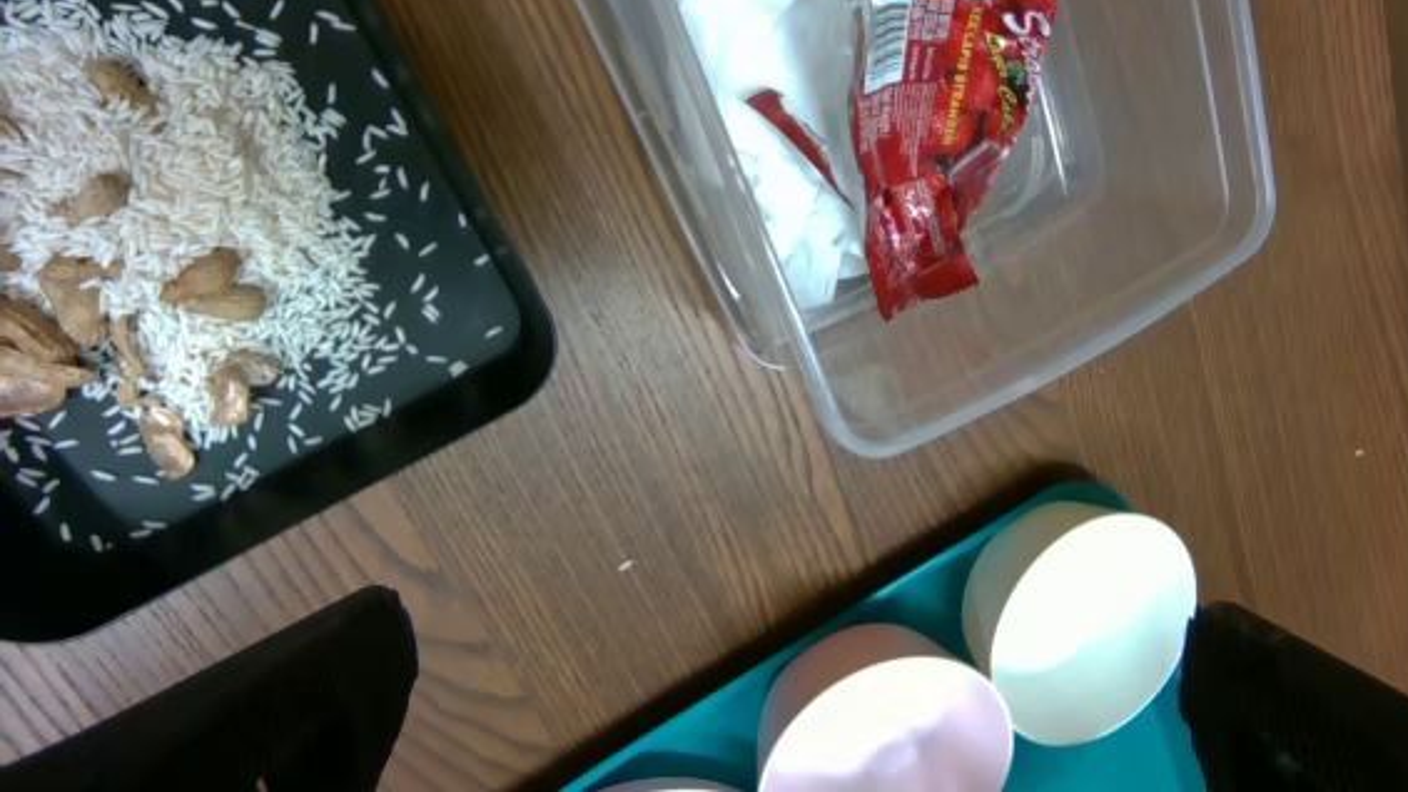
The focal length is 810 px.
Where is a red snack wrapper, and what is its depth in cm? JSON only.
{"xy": [955, 28], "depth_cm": 27.0}
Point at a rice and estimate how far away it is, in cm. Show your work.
Position in the image: (235, 193)
Opposite edges: (188, 41), (188, 424)
Size in pixels = 424 - 41 = 383 px
Real size: about 12.3 cm
Depth = focal length * real size / size in pixels = 810 * 12.3 / 383 = 26.0 cm
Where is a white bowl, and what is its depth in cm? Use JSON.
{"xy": [1082, 579], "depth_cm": 37.1}
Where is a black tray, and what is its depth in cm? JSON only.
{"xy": [153, 531], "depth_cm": 27.5}
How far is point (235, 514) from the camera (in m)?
0.280
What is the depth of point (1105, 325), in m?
0.276
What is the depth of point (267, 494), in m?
0.283
